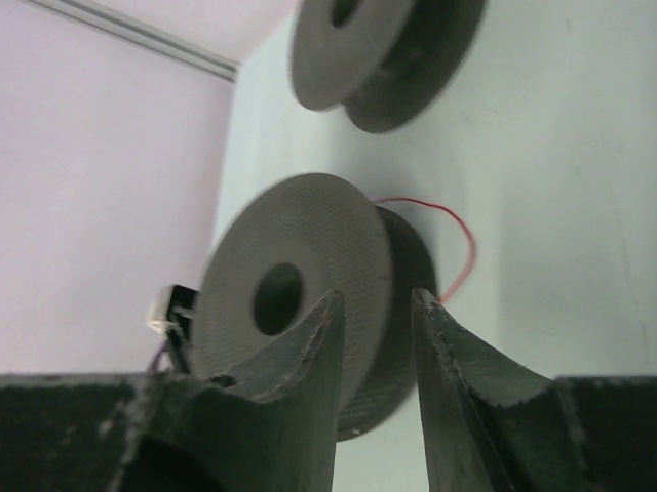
Figure out the distance from the fingertips to the big spool near (313,241).
[A] 17.7 centimeters
[B] 33.9 centimeters
[A] 17.7 centimeters
